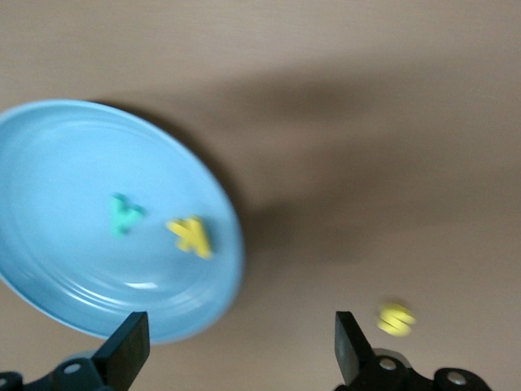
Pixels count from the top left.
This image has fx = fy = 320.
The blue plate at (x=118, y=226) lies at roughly 23cm from the camera.
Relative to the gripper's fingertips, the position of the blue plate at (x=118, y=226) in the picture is higher.
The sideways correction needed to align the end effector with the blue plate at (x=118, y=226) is 10cm left.
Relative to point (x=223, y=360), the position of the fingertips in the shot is higher.
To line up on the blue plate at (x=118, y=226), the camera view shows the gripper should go up.
